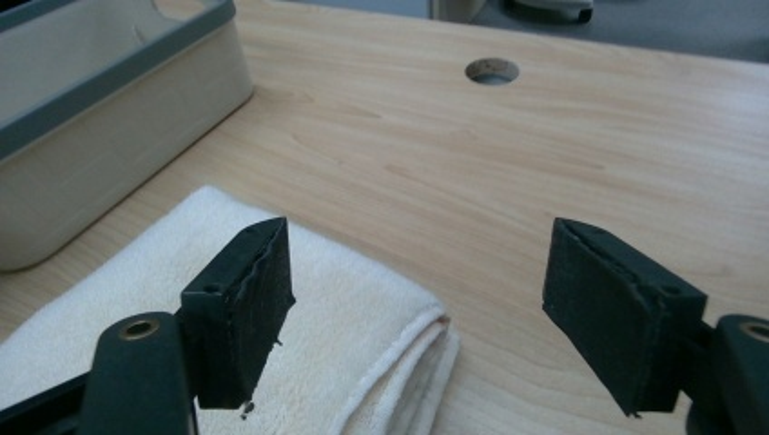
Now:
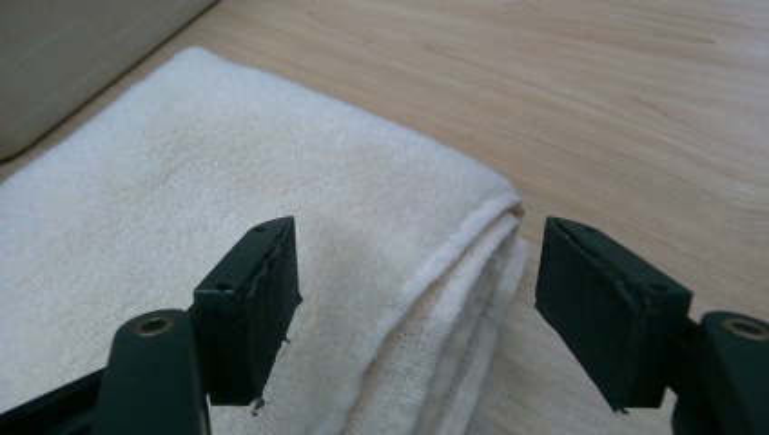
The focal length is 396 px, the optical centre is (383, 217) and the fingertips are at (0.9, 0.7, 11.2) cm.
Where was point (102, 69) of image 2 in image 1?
[122, 186]
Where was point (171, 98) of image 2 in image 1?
[191, 234]
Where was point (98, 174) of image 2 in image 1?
[137, 296]
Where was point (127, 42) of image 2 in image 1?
[144, 163]
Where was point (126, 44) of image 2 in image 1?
[143, 165]
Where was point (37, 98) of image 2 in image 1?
[68, 215]
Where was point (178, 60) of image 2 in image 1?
[196, 199]
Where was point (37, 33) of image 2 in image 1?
[76, 166]
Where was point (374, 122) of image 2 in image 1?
[342, 254]
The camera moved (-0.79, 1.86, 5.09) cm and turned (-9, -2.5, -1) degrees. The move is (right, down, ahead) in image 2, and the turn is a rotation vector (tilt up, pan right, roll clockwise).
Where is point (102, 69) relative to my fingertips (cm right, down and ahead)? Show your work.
Same point in image 1: (122, 186)
Lens distortion: small
With the camera's turn undone = (122, 186) rotated by (9, 2.5, 1) degrees = (141, 119)
Shift in y = 119 - 69 = 50 px
Pixels from centre = 119 - 217 = -98 px
Depth = (focal length * move down - pixels from centre * move ahead) / shift = (396 * 1.86 - (-98) * 5.09) / 50 = (736.56 - (-498.82)) / 50 = 1235.38 / 50 = 24.7 cm
Right of the camera ~ -17.7 cm
Down from the camera ~ -9.4 cm
Offset = (right, down, depth) - fingertips = (-17.7, -9.4, 24.7) - (0.9, 0.7, 11.2) = (-18.6, -10.1, 13.5) cm
Between the fingers? no
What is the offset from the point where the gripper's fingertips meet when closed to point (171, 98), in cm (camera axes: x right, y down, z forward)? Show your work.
Same point in image 1: (191, 234)
Lens distortion: small
With the camera's turn undone = (191, 234) rotated by (9, 2.5, 1) degrees = (211, 169)
Shift in y = 169 - 98 = 71 px
Pixels from centre = 169 - 217 = -48 px
Depth = (focal length * move down - pixels from centre * move ahead) / shift = (396 * 1.86 - (-48) * 5.09) / 71 = (736.56 - (-244.32)) / 71 = 980.88 / 71 = 13.8 cm
Right of the camera = (x - centre x) * depth / focal length = (171 - 383) * 13.8 / 396 = -7.4 cm
Down from the camera = (y - centre y) * depth / focal length = (98 - 217) * 13.8 / 396 = -4.1 cm
Offset = (right, down, depth) - fingertips = (-7.4, -4.1, 13.8) - (0.9, 0.7, 11.2) = (-8.3, -4.8, 2.6) cm
Between the fingers? no
